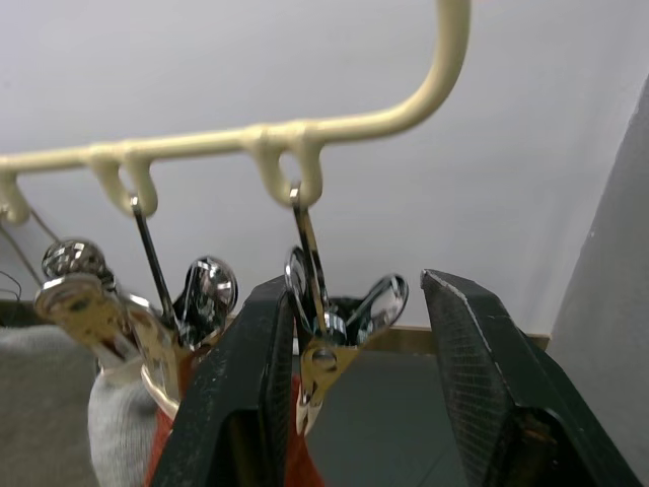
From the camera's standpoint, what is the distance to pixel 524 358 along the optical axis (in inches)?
2.59

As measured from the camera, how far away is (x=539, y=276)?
0.865m

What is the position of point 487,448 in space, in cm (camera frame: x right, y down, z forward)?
(2.7, 3.5, 6.6)

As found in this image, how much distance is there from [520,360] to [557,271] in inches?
36.34

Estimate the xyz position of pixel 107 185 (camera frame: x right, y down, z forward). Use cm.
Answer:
(-7.7, -2.0, 14.1)

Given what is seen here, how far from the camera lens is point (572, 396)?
62 millimetres

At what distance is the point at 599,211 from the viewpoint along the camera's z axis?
792mm

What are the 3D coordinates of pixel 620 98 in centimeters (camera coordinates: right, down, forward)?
(50.3, -24.3, 67.1)

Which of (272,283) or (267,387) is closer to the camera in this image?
(267,387)

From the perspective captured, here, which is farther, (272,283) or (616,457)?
(272,283)

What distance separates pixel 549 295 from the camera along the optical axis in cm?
89.4

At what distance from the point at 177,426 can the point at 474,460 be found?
51 mm

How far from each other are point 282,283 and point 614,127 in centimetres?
82.2

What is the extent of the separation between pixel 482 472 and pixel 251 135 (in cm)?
9.4

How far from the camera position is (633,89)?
66.2 cm

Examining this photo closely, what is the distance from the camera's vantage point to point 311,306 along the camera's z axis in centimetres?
11.1

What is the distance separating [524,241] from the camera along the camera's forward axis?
0.820m

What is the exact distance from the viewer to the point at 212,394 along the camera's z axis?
0.062 metres

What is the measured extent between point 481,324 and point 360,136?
0.195ft
